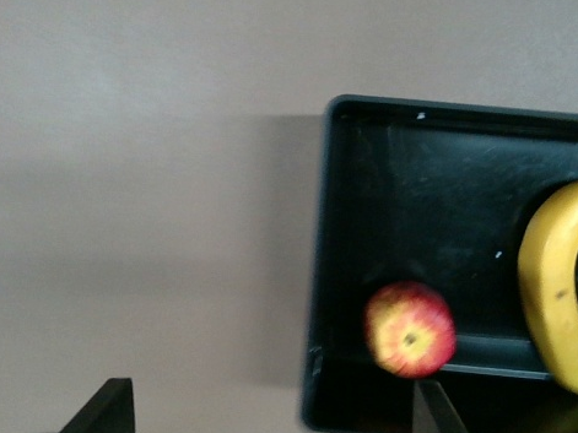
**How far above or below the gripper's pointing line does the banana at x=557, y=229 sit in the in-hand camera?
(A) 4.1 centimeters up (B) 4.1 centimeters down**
A

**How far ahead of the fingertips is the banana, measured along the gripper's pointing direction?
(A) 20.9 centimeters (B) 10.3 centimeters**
A

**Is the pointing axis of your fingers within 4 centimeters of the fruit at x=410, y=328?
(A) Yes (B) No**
B

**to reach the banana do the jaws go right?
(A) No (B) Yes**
B

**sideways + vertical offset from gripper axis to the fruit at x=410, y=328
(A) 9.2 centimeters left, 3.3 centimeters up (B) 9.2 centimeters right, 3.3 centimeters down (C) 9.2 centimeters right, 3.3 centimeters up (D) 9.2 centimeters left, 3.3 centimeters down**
B

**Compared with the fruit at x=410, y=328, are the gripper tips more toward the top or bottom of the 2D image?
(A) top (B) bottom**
B

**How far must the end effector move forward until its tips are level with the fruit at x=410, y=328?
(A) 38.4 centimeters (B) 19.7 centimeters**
B

